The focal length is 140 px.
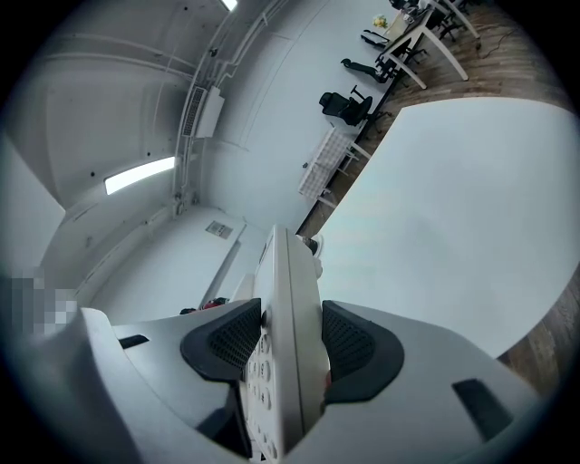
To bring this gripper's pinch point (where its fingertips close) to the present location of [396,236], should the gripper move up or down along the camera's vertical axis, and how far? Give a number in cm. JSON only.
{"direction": "up", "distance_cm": 4.3}

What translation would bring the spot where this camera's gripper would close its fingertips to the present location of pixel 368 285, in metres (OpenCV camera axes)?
(0.179, 0.065, 0.160)

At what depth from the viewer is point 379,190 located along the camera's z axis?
0.35 metres

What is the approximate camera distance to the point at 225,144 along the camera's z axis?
261.9cm

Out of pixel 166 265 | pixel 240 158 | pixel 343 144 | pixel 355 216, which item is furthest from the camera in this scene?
pixel 240 158

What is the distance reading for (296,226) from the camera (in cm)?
367.5

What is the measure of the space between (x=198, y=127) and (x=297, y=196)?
2.51 m

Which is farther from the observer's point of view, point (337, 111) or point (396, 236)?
point (337, 111)

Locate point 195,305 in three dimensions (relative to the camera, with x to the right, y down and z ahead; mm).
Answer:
(-1482, 1164, 1735)

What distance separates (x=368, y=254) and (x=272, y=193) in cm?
312.0

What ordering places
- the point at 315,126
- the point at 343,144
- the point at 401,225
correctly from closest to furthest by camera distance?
the point at 401,225, the point at 343,144, the point at 315,126

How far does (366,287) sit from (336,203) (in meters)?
2.28

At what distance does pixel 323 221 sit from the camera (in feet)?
8.65

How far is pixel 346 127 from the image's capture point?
226.0 centimetres

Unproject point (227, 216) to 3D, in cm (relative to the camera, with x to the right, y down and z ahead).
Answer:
(-172.6, -42.1, 353.9)

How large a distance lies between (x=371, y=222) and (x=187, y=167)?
11.251ft

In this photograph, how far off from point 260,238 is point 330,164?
253.3cm

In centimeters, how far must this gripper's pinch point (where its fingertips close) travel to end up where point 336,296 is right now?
29.8

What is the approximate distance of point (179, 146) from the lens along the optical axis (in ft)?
6.60

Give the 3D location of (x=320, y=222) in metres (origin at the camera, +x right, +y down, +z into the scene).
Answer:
(0.613, -0.183, 2.740)

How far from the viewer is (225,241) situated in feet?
9.58

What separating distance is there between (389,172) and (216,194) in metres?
3.84

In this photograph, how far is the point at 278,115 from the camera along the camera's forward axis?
7.398ft

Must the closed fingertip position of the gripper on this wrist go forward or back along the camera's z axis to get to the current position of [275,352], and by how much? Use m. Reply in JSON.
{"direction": "back", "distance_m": 0.040}

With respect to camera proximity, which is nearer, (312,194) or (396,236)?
(396,236)

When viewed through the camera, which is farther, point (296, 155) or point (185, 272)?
point (296, 155)

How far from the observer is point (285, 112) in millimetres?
2220
